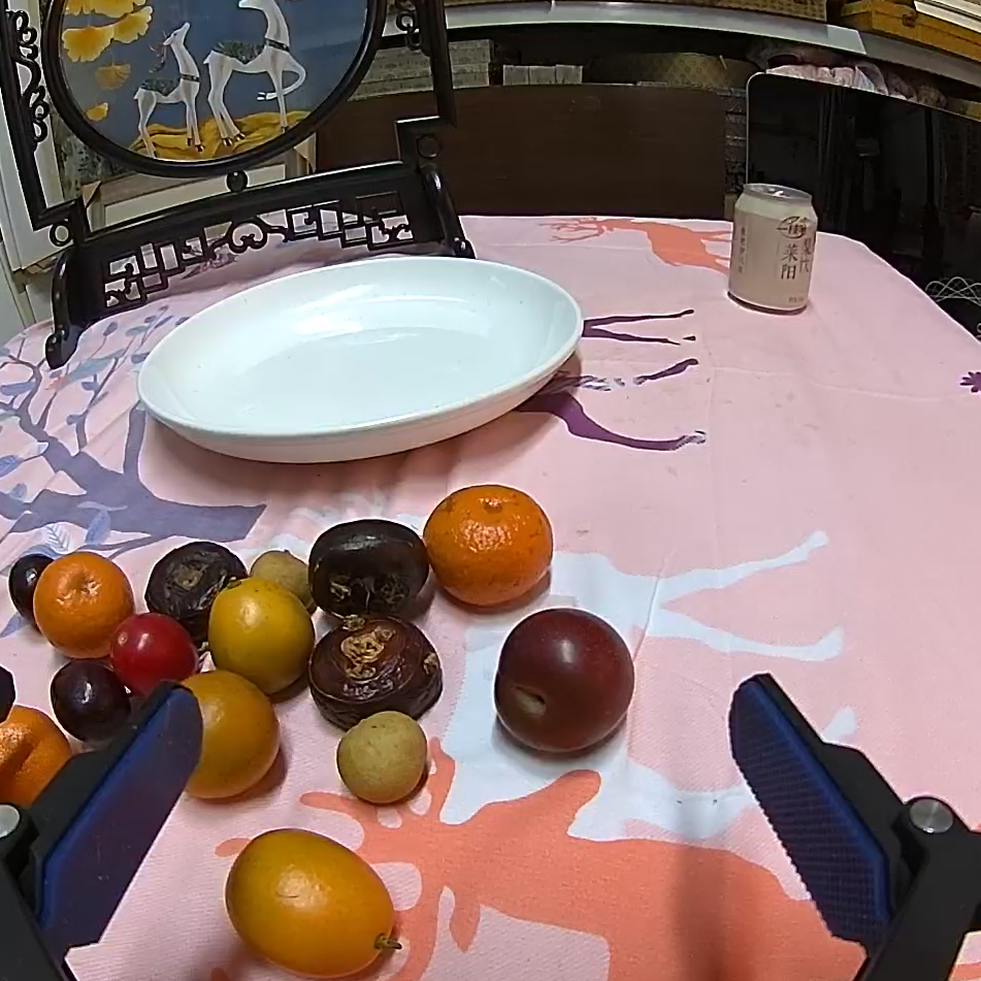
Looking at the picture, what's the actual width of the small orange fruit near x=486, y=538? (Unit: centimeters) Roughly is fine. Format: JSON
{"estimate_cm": 4}
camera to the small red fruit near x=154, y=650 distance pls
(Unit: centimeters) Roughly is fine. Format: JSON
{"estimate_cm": 18}
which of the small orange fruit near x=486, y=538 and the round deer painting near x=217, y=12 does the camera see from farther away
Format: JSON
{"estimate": "round deer painting"}
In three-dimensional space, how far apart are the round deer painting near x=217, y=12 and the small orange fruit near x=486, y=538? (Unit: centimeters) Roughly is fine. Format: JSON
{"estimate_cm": 52}
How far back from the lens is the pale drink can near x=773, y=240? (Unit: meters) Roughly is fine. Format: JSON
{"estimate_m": 0.38}
